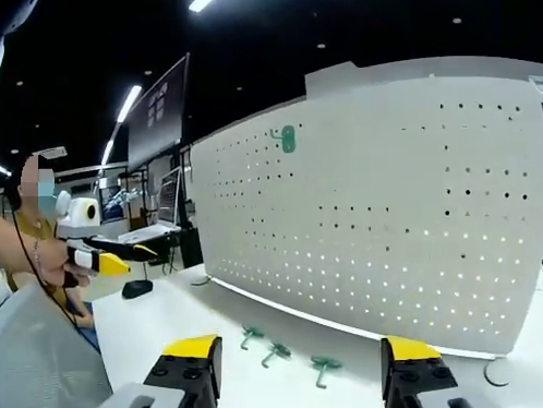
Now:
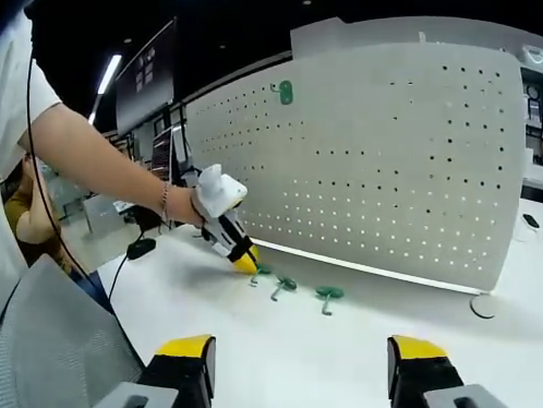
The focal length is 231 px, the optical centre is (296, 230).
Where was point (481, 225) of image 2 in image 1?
[498, 286]
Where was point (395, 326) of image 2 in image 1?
hidden
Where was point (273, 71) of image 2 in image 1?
[276, 115]
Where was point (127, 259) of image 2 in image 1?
[121, 297]
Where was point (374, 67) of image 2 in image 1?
[382, 108]
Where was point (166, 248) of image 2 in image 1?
[162, 292]
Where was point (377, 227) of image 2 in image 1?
[384, 292]
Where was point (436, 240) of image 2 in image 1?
[449, 305]
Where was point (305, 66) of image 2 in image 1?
[309, 108]
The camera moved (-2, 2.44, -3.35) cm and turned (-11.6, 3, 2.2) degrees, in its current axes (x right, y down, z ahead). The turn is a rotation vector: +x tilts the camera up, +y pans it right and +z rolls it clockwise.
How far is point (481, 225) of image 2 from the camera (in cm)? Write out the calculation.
Match in image 1: (498, 286)
Lens distortion: too large to triangulate
Depth ~ 25.1 cm
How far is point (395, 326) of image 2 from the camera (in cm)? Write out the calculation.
Match in image 1: hidden, so can't triangulate
Depth ~ 27.0 cm
